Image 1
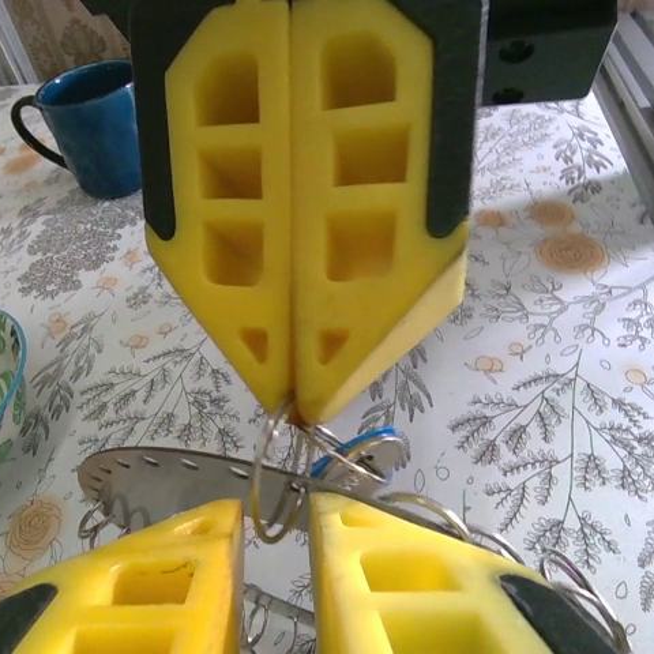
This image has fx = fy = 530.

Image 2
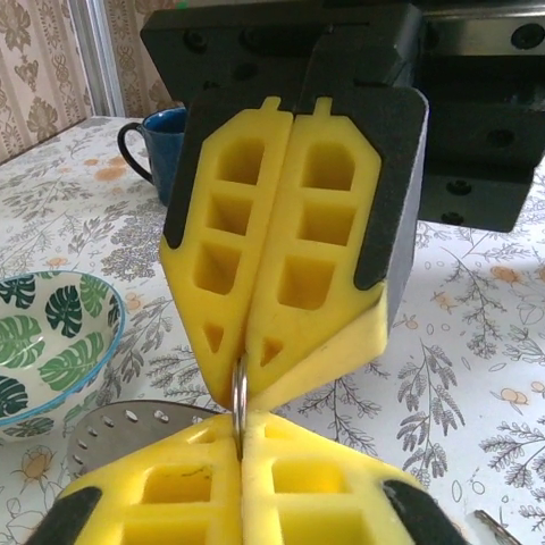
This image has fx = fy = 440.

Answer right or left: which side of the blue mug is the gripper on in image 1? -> right
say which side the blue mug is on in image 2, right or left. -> left
